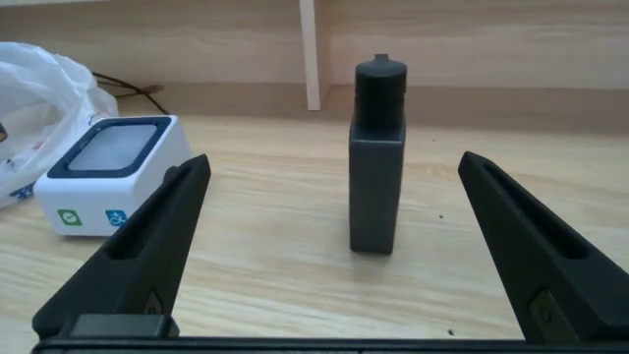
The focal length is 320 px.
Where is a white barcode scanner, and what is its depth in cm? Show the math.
Location: (109, 172)
Edges: (53, 228), (168, 115)
Span in pixels = √((168 - 53)² + (228 - 115)²) = 161 px
True span ≈ 14.6 cm
Distance = focal length · true span / span in pixels = 320 · 14.6 / 161 = 29.0 cm
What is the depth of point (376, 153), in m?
0.200
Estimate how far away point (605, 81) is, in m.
0.440
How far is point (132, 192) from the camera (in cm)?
26.4
